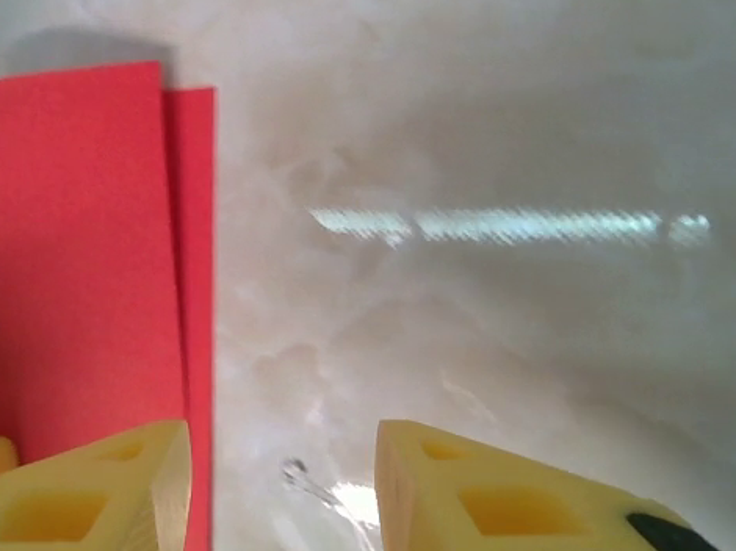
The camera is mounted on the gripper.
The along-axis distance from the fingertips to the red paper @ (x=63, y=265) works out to 74mm.
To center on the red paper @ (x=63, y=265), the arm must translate left.
